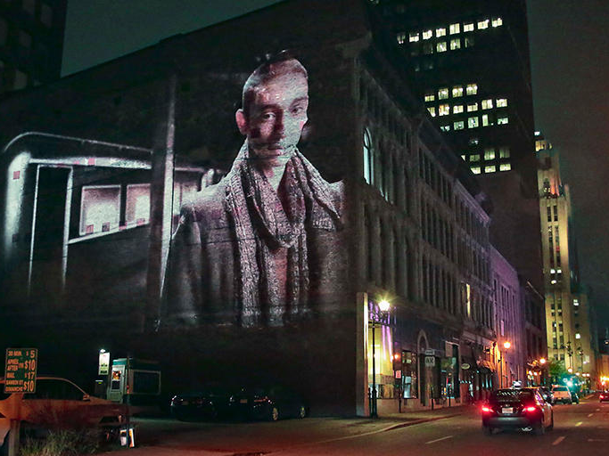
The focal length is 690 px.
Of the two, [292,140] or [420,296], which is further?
[420,296]

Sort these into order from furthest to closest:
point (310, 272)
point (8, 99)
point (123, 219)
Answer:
point (8, 99)
point (123, 219)
point (310, 272)

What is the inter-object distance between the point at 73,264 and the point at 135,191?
703 cm

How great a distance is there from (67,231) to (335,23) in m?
23.3

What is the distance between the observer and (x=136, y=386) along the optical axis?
125ft

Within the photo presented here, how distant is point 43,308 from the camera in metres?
48.2

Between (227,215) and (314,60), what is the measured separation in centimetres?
1065

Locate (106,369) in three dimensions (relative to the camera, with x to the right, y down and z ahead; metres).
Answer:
(-10.85, 7.75, 38.28)

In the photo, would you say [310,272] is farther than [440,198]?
No

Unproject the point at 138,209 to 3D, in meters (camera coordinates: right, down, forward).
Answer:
(-10.80, -1.19, 45.51)

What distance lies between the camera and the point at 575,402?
7235cm

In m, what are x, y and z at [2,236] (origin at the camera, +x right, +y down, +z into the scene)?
(-22.59, 0.63, 52.40)

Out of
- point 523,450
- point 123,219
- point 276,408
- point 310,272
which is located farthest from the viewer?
point 123,219

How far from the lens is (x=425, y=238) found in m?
52.2

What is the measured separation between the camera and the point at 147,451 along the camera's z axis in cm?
1749

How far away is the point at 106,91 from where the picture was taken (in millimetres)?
49748

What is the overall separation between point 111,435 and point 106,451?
1.73 m

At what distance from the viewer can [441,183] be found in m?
59.3

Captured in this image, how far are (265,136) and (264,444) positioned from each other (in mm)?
24578

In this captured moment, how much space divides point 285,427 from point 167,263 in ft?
62.4

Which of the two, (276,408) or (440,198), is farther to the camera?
(440,198)

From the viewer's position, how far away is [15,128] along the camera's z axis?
178ft

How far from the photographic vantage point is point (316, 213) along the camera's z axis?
128ft
